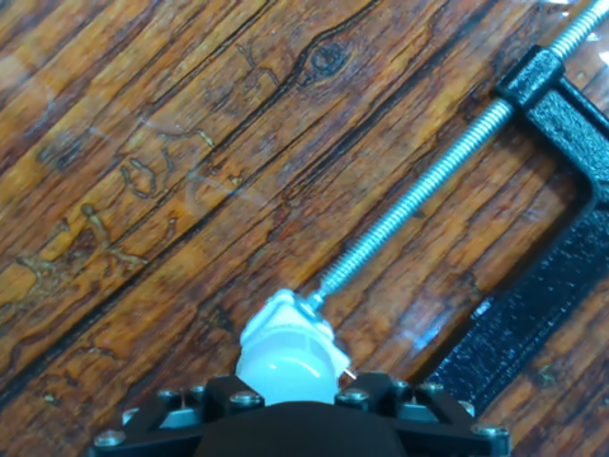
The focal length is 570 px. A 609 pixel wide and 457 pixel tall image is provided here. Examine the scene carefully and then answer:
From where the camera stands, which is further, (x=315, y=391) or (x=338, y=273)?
(x=338, y=273)

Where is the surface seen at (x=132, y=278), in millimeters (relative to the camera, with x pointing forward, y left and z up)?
(364, 109, -32)

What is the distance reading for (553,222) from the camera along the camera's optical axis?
0.370 metres

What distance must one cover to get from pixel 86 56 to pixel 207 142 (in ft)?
0.295

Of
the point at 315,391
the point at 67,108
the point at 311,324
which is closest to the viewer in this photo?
the point at 315,391

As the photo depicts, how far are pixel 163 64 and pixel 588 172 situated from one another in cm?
27.2

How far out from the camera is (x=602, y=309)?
37.5 cm

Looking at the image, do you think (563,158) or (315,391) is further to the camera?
(563,158)

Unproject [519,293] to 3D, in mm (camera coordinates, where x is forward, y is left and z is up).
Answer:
(359, -135, -41)

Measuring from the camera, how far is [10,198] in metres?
0.359

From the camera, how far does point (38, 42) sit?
1.158ft

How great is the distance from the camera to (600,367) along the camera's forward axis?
377 millimetres

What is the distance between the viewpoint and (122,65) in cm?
35.6

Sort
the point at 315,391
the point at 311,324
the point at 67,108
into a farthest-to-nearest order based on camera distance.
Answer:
the point at 67,108, the point at 311,324, the point at 315,391

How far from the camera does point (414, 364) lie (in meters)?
0.374

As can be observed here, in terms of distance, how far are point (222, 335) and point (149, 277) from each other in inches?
2.35

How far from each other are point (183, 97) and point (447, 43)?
170mm

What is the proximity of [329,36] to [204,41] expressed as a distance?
3.06 inches

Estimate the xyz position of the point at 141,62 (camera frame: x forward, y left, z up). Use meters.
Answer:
(0.357, 0.101, 0.103)

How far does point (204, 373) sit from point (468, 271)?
183 mm

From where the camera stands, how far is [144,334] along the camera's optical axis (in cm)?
36.7

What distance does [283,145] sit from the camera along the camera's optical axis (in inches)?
14.27
